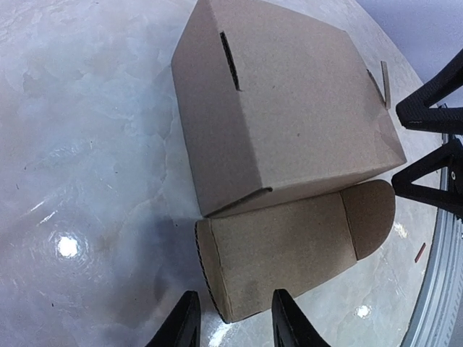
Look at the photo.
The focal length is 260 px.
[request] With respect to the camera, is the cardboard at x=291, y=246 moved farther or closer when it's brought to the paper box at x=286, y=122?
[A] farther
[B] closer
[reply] B
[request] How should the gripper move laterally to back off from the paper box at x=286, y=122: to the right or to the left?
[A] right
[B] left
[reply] B
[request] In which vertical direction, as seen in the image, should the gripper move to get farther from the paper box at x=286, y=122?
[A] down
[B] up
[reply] A
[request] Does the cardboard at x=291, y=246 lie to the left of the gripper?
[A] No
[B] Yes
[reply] A
